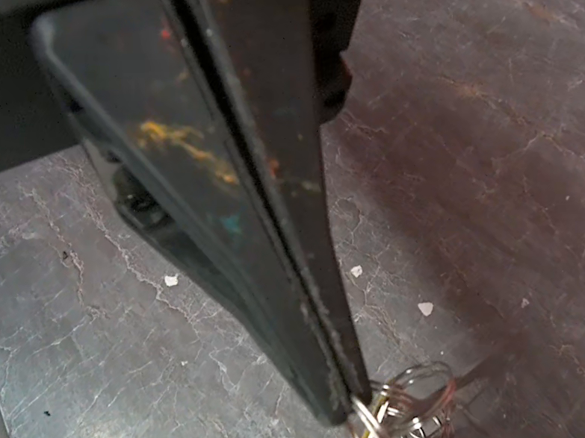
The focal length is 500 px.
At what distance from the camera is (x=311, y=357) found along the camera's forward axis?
96 mm

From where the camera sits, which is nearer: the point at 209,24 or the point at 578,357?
the point at 209,24

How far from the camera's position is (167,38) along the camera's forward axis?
9.7cm

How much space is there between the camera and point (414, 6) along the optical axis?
42.5cm

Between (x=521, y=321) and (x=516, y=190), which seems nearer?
(x=521, y=321)

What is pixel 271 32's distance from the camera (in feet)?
0.334

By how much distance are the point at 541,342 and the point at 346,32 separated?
0.207 meters

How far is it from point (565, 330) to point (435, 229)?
0.321 feet

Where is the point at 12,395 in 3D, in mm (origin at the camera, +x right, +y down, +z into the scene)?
(-155, 96, 305)

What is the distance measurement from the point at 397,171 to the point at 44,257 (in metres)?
0.233

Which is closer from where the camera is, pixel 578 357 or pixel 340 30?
pixel 340 30

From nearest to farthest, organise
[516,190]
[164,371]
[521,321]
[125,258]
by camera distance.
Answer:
[521,321] → [164,371] → [516,190] → [125,258]

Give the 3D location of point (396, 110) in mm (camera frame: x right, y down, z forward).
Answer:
(78, -72, 372)

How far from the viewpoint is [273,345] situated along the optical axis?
103 millimetres

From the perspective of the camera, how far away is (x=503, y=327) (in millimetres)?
274

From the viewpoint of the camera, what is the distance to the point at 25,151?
0.128 meters

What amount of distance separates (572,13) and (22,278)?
1.432ft

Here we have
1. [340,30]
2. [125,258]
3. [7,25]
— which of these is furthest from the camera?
[125,258]

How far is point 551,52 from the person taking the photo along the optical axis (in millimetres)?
378

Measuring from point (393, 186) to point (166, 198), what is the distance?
26.0cm

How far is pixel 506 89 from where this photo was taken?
0.366 meters

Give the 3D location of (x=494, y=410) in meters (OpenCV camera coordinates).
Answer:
(0.111, 0.097, 0.250)
